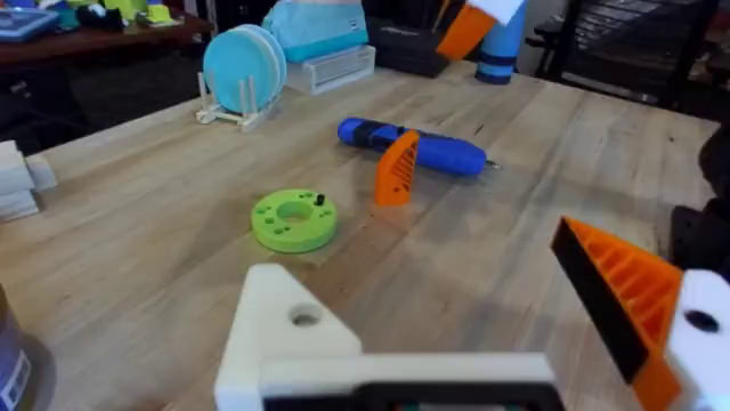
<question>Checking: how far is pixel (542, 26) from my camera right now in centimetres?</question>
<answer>180.4 cm.</answer>
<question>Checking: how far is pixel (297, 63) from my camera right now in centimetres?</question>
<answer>72.2 cm.</answer>
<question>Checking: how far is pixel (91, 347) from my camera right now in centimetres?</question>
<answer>31.8 cm.</answer>
